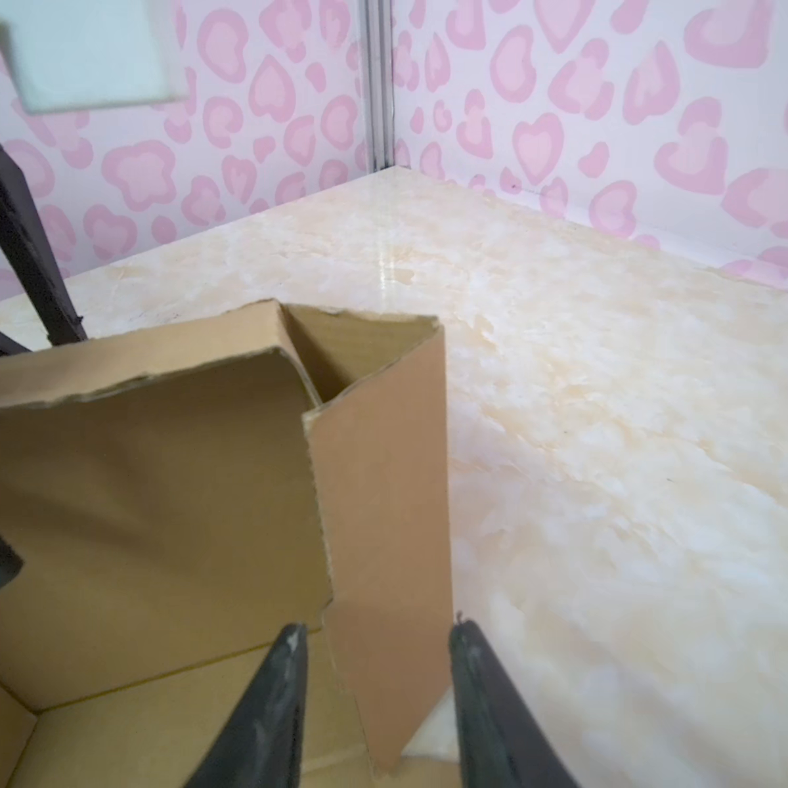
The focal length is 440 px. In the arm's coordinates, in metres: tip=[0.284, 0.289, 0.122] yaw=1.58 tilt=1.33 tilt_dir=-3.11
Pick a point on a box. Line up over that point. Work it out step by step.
Box: at (35, 696)
Where the gripper would land: (398, 776)
Gap right in the image: about -0.145 m
Gap up in the image: about 0.021 m
Image right, in the arm's axes = (cos(yaw), sin(yaw)) = (cos(1.58), sin(1.58)) = (-0.009, 1.000)
Image up, in the arm's axes = (-sin(yaw), cos(yaw)) = (-1.000, -0.009)
Move = gap right * image right + gap up * image up = -0.145 * (-0.009, 1.000) + 0.021 * (-1.000, -0.009) = (-0.020, -0.145) m
New position = tip + move = (0.284, 0.289) + (-0.020, -0.145) = (0.264, 0.144) m
Length of the move = sqrt((-0.020)^2 + (-0.145)^2) = 0.146 m
Lined up before the move (within 0.02 m)? 0.146 >= 0.02, so no
